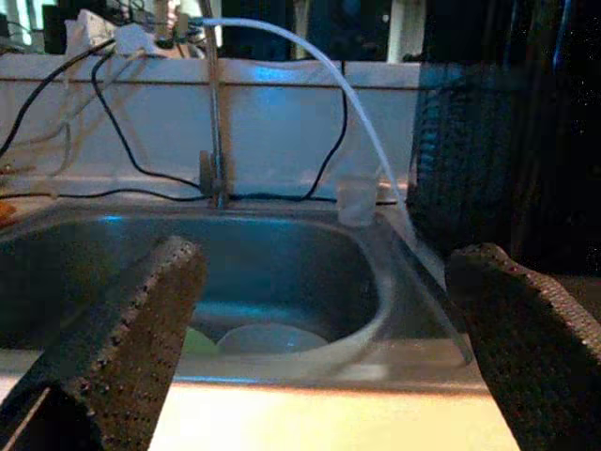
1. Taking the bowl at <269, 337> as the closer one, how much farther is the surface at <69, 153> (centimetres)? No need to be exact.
14
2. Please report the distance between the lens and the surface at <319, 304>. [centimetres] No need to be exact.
58
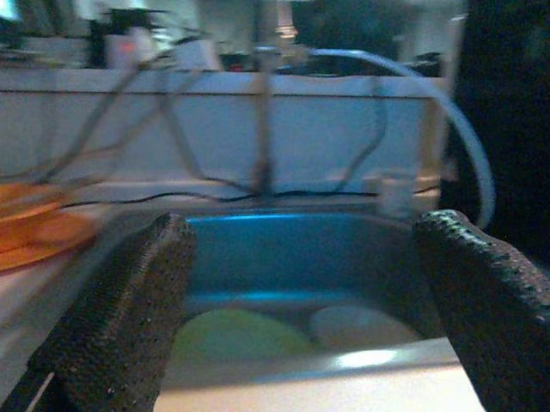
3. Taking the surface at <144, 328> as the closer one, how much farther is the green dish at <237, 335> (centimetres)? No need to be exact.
46
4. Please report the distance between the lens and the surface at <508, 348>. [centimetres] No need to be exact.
6
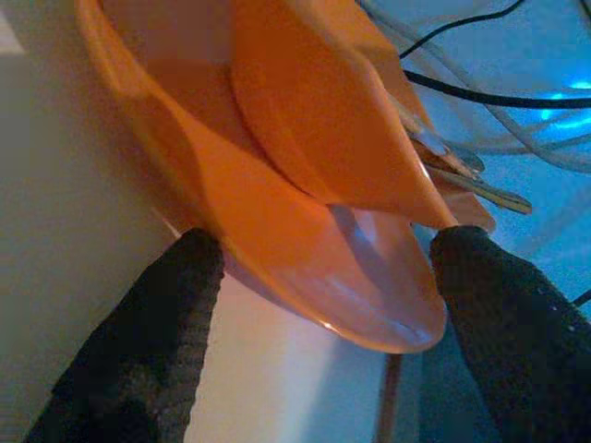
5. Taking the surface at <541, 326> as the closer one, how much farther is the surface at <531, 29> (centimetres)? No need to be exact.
25
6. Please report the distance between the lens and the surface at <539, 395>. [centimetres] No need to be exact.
6
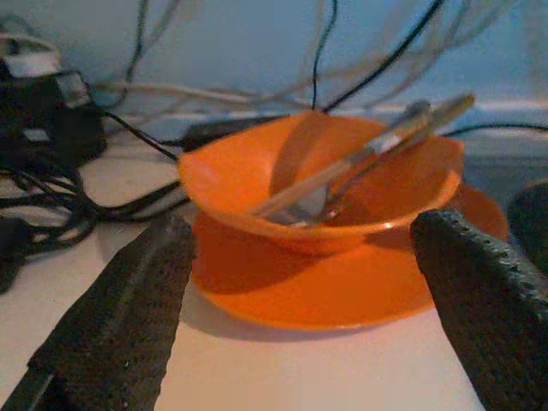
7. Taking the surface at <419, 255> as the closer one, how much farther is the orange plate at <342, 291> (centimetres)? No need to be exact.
12
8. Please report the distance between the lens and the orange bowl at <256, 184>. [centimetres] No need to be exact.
29
